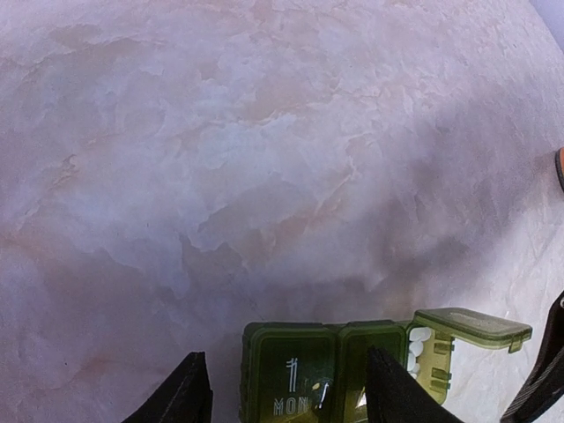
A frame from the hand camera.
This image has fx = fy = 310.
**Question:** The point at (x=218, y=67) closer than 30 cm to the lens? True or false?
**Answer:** True.

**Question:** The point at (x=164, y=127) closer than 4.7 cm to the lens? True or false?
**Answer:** False.

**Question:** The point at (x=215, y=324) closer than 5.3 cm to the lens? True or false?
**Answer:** False.

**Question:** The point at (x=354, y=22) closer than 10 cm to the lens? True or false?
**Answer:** False.

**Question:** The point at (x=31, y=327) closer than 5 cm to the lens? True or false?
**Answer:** False.

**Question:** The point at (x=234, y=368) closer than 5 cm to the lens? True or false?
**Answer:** False.

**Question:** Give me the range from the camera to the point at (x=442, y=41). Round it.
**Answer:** Roughly 19 cm from the viewpoint.

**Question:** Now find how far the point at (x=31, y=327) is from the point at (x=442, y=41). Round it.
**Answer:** Just about 29 cm.

